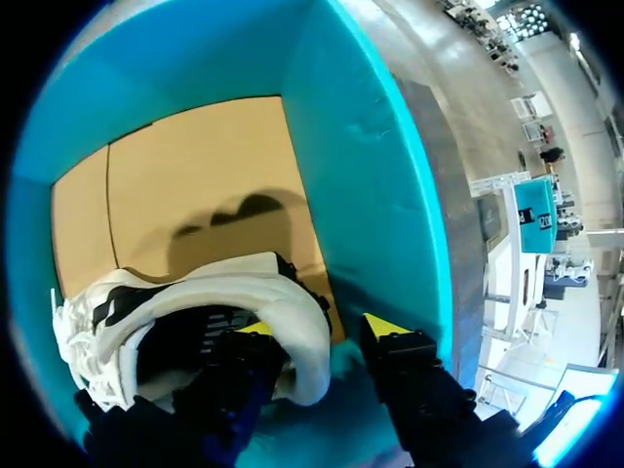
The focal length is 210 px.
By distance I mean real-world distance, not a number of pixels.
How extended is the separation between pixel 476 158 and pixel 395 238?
2.423 meters

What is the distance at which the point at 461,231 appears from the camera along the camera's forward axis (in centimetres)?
29.3

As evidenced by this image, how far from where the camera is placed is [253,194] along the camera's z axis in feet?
0.571

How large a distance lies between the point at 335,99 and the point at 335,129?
0.019m

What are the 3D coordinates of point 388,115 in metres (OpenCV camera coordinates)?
(0.026, -0.051, 0.070)

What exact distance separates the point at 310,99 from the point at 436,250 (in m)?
0.131

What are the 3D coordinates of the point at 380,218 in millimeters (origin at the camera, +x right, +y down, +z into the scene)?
(28, -10, 100)

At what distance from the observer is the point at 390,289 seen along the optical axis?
10.8 centimetres

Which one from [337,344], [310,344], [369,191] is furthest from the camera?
[337,344]

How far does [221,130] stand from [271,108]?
56 mm

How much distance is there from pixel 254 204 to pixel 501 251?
98.91 inches

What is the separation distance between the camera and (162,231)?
143mm

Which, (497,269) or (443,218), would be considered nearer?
(443,218)

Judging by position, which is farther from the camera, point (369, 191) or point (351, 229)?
point (351, 229)

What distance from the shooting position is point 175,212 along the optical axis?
0.484ft

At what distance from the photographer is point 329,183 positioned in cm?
14.2

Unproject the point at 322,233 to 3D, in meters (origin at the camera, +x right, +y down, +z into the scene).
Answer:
(-0.003, -0.005, 0.180)

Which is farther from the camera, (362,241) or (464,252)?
(464,252)

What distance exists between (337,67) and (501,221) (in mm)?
1307

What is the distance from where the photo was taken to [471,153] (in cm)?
163.1

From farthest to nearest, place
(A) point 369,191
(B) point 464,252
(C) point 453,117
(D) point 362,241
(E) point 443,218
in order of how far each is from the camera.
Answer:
(C) point 453,117
(B) point 464,252
(E) point 443,218
(D) point 362,241
(A) point 369,191

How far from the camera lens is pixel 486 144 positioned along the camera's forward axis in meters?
1.829

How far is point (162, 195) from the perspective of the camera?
141 millimetres
